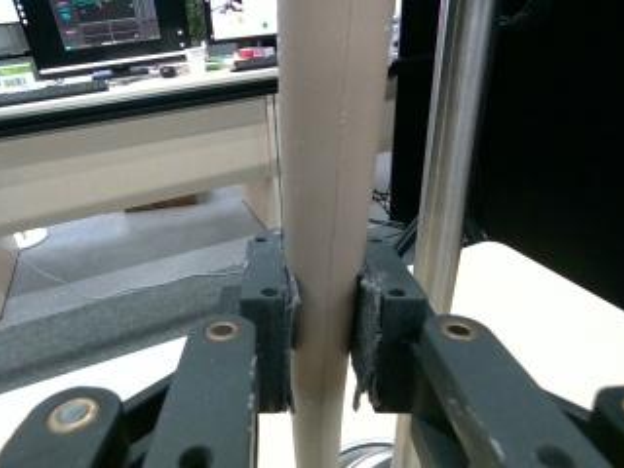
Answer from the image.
Compute the norm of the vector from the long rounded handle at x=332, y=176 to the surface at x=10, y=67. Measure in m.
Answer:
1.88 m
Compute the norm of the vector from the surface at x=43, y=153 to the surface at x=589, y=195. Measure in m.
Answer:
1.59 m
Compute the norm of the vector from the surface at x=215, y=49 to the surface at x=295, y=55. Measure in m.
Answer:
1.82 m
Compute the norm of the vector from the surface at x=309, y=36 to the surface at x=106, y=244. Measure in m.
Answer:
2.07 m
